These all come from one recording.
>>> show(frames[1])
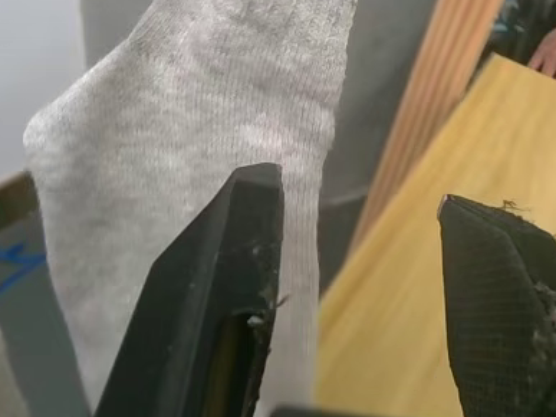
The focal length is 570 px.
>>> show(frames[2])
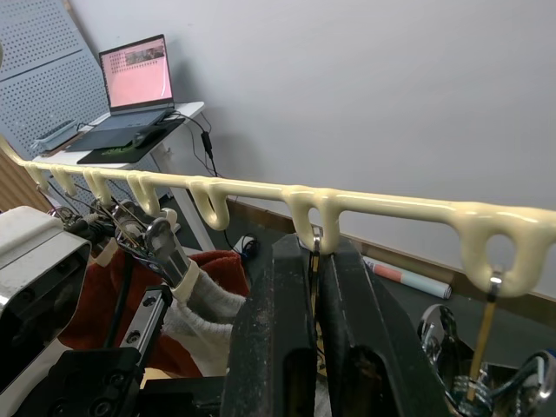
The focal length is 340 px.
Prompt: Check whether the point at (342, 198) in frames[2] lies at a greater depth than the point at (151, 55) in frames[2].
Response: no

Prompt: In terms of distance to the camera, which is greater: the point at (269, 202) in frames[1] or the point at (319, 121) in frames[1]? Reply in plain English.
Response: The more distant is the point at (319, 121) in frames[1].

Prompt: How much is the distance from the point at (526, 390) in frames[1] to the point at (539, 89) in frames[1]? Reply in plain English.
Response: It comes to 47.3 centimetres.

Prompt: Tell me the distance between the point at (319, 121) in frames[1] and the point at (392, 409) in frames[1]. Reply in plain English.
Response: My estimate is 17.4 centimetres.

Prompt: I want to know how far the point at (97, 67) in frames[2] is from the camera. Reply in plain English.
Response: Close to 140.4 centimetres.

